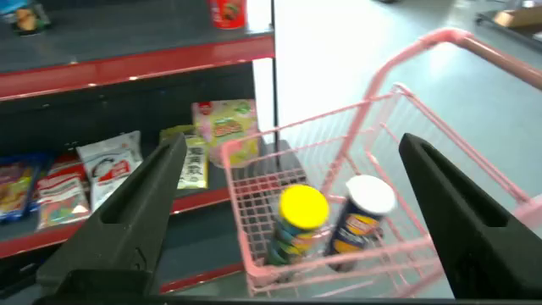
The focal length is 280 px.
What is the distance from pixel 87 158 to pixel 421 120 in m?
1.607

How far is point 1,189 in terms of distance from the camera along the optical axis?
2.467 ft

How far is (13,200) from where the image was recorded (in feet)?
2.390

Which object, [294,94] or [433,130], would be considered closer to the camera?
[433,130]

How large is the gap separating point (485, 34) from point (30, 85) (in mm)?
3113

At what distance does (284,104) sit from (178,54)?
1412 mm

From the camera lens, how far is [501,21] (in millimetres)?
2301

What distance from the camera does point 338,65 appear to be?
2.166 m

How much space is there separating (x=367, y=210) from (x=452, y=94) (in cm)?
183.9

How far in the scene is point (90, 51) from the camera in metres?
0.476

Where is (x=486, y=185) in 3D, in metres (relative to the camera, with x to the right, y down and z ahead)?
(1.041, 0.141, 1.348)

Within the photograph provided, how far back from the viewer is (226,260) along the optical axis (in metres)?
1.018

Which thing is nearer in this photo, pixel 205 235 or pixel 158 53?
pixel 158 53

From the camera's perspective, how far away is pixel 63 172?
776mm

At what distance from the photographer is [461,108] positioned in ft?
5.672

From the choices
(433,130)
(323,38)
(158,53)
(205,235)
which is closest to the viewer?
(158,53)

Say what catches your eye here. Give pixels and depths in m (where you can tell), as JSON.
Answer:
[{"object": "white-lidded can", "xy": [364, 218], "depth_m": 0.406}, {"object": "cart", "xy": [398, 169]}, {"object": "yellow-lidded can", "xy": [301, 222], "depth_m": 0.370}]

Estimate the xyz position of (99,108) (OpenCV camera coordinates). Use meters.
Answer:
(-0.518, -0.144, 0.824)
